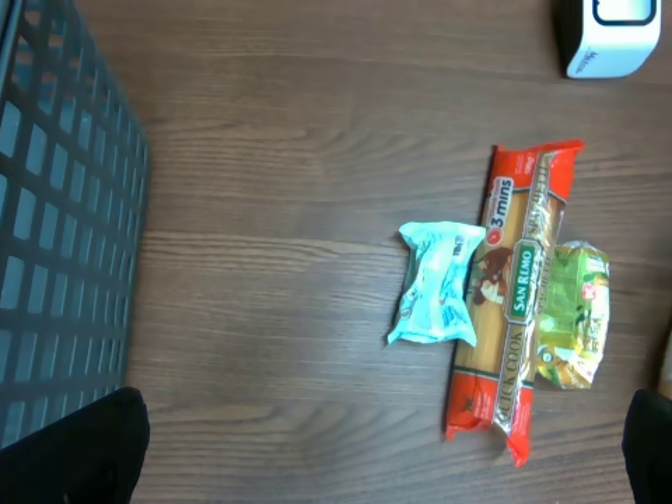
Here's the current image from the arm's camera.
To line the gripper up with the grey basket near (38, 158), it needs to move 19.3 centimeters left.
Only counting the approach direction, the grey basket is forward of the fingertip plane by 18.0 centimeters.
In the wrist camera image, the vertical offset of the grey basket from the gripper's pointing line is 0.8 centimeters up.
